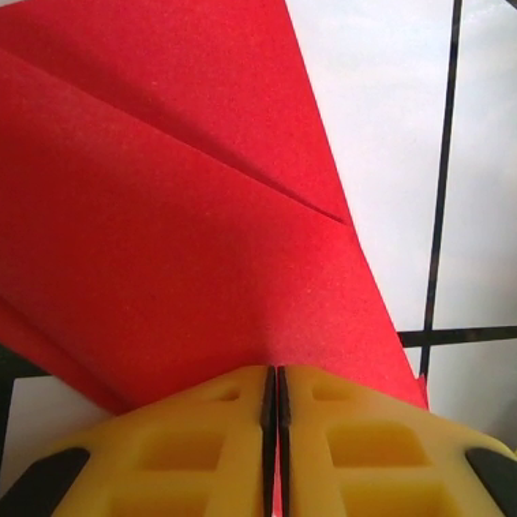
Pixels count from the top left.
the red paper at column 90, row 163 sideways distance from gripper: left 2.5cm
